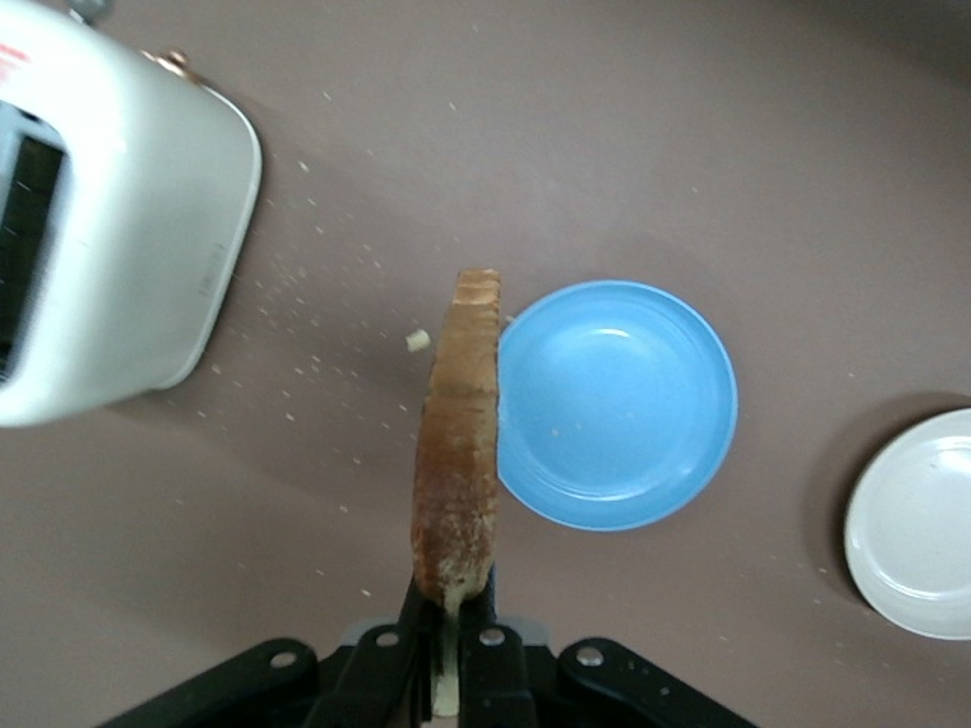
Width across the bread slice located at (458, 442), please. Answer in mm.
roughly 19 mm
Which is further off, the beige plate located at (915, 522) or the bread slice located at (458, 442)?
the beige plate
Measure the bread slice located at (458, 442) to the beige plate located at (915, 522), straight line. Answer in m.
roughly 0.515 m
